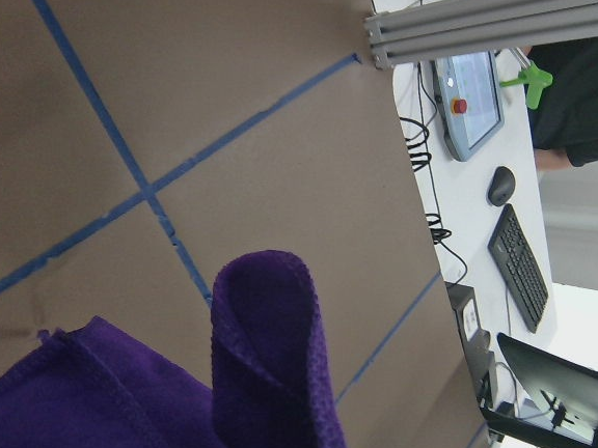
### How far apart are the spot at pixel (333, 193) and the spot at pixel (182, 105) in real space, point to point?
24.2 cm

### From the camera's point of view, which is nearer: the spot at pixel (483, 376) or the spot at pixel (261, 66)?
The spot at pixel (261, 66)

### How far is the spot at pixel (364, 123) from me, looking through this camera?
66.5 cm

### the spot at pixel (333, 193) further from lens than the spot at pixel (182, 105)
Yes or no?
Yes

